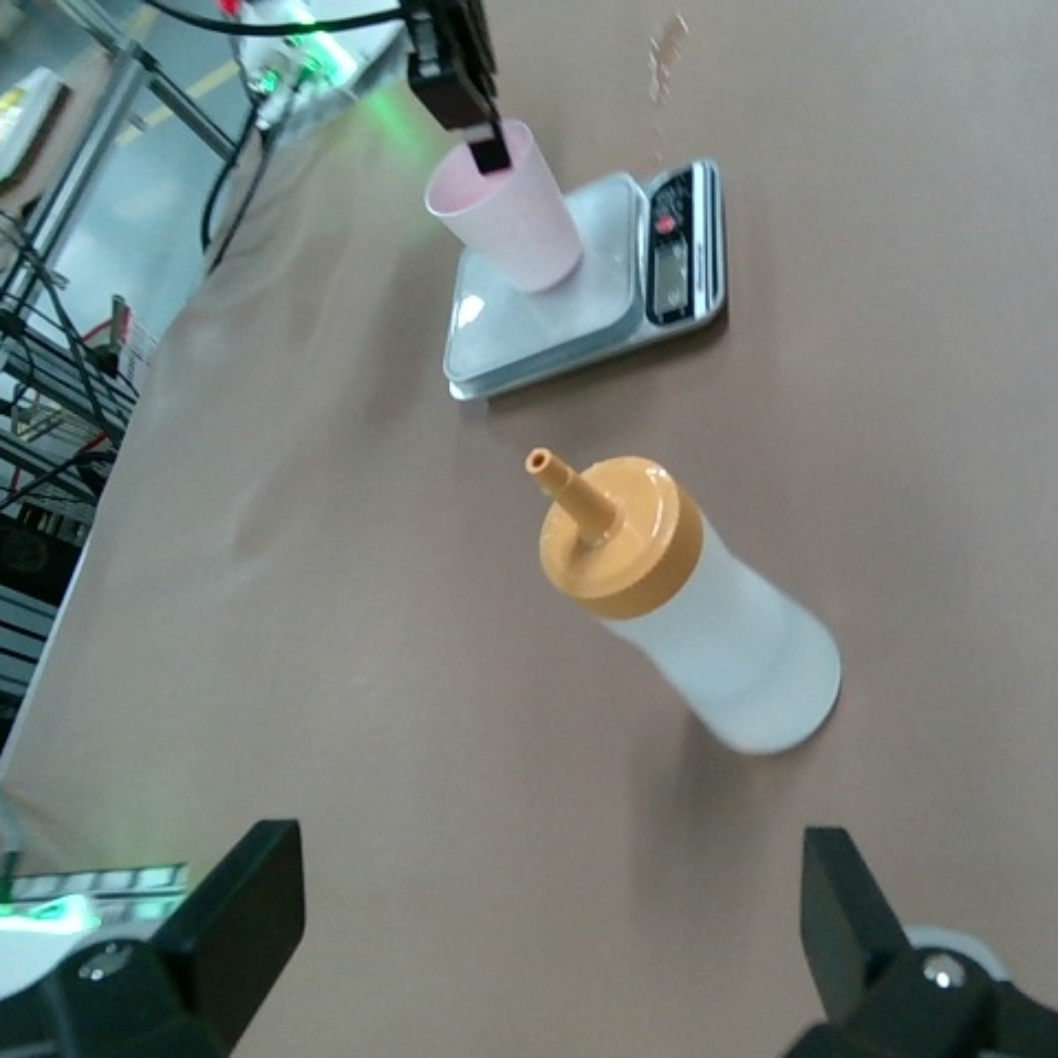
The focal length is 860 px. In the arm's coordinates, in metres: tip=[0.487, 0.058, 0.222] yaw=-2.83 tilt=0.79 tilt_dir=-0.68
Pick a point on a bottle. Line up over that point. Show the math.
Bottle: pixel (633, 549)
Going straight down, the gripper lands at: (862, 927)
Gap right in the picture ~ -0.015 m
Gap up in the picture ~ 0.098 m
Picture right, in the arm's axes = (cos(yaw), sin(yaw)) = (cos(-2.83), sin(-2.83)) = (-0.952, -0.307)
Picture up, in the arm's axes = (-sin(yaw), cos(yaw)) = (0.307, -0.952)
Move = gap right * picture right + gap up * picture up = -0.015 * (-0.952, -0.307) + 0.098 * (0.307, -0.952) = (0.044, -0.089) m
Target = tip + move = (0.487, 0.058) + (0.044, -0.089) = (0.531, -0.031) m
Length of the move = sqrt(0.044**2 + (-0.089)**2) = 0.099 m
Lined up already (within 0.02 m)? 0.099 >= 0.02, so no
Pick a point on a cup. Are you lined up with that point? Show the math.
Cup: pixel (510, 214)
Going straight down, the gripper lands at: (862, 927)
Gap right in the picture ~ -0.125 m
Gap up in the picture ~ 0.389 m
Picture right, in the arm's axes = (cos(yaw), sin(yaw)) = (cos(-2.83), sin(-2.83)) = (-0.952, -0.307)
Picture up, in the arm's axes = (-sin(yaw), cos(yaw)) = (0.307, -0.952)
Move = gap right * picture right + gap up * picture up = -0.125 * (-0.952, -0.307) + 0.389 * (0.307, -0.952) = (0.238, -0.332) m
Target = tip + move = (0.487, 0.058) + (0.238, -0.332) = (0.725, -0.274) m
Length of the move = sqrt(0.238**2 + (-0.332)**2) = 0.408 m
Lined up (within 0.02 m)? 0.408 >= 0.02, so no
